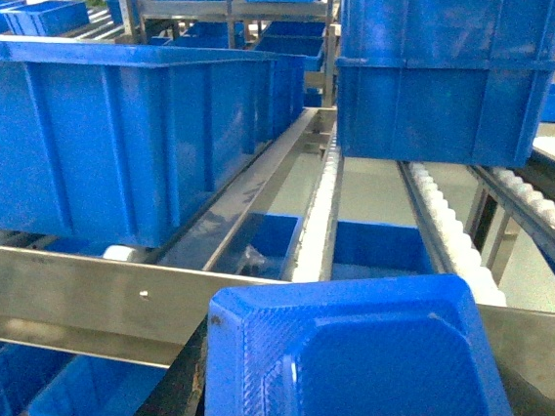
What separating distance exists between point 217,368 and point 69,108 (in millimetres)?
308

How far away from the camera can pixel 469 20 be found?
1.966 ft

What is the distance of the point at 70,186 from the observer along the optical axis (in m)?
0.338

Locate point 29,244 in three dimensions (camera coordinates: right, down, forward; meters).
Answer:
(-0.240, 0.036, 0.387)

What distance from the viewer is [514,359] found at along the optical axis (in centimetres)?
25.9

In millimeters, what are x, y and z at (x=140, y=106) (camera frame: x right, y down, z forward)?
(-104, -77, 308)

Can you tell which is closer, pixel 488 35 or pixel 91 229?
pixel 91 229

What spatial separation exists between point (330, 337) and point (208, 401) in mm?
22

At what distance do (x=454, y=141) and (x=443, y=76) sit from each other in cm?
10.9

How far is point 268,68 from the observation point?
2.232 feet

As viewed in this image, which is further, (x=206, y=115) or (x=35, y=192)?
(x=206, y=115)

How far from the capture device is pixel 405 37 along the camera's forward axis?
62.7 cm

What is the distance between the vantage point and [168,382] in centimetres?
7.1

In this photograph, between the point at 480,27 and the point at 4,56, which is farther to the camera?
the point at 480,27

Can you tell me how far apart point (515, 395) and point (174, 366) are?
0.062 m

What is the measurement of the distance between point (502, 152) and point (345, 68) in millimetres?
299

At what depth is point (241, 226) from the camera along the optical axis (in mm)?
394

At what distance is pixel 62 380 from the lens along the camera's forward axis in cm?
66.9

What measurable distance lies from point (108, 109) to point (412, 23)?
50.8 cm

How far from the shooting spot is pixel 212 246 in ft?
1.127

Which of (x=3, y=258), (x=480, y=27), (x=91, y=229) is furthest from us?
(x=480, y=27)

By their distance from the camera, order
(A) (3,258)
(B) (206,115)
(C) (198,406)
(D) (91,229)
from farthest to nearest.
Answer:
(B) (206,115), (D) (91,229), (A) (3,258), (C) (198,406)

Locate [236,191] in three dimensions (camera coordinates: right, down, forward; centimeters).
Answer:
(-4.8, -1.8, 47.4)
